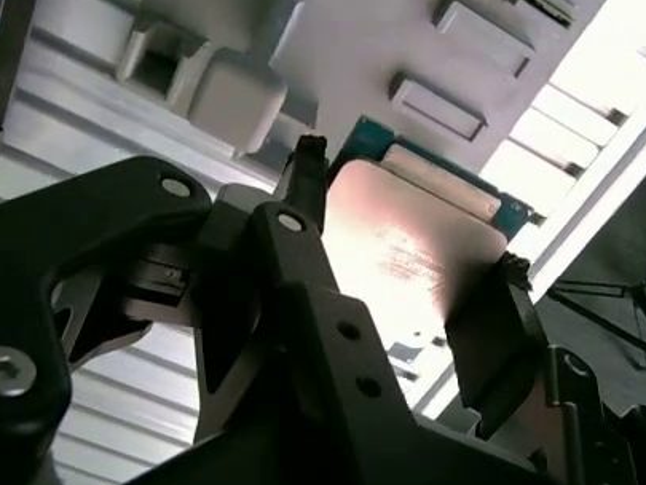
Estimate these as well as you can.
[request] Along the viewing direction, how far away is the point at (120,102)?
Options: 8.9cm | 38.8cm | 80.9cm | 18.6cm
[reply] 38.8cm
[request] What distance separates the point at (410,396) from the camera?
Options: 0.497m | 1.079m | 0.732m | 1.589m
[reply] 0.497m
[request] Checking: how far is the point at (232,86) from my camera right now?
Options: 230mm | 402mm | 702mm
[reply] 230mm
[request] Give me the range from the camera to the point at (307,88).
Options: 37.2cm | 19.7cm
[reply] 37.2cm
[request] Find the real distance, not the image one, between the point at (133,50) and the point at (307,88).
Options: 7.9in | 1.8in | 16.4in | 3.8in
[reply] 3.8in
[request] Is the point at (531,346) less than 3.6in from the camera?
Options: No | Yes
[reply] No
